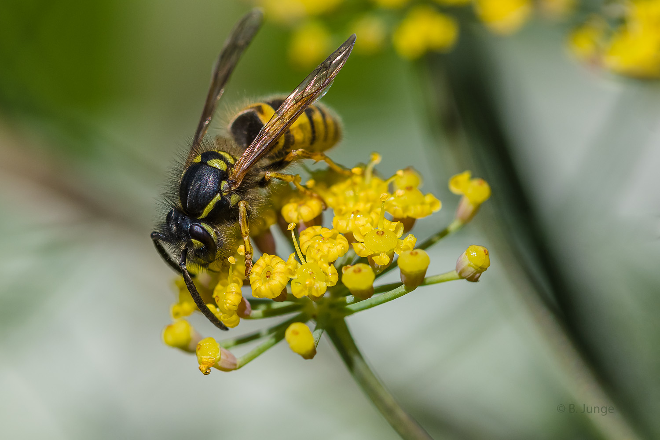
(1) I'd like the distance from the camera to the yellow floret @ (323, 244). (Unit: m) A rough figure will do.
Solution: The camera is 0.04 m from the yellow floret @ (323, 244).
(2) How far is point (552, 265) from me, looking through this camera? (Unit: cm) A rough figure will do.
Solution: Depth: 6 cm.
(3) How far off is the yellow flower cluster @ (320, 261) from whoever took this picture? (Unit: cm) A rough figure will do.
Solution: About 4 cm from the camera.
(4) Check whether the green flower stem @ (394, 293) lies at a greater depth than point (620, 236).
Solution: nope
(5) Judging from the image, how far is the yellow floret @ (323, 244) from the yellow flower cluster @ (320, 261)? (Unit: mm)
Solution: It comes to 1 mm.
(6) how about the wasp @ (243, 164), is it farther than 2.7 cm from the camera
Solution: yep
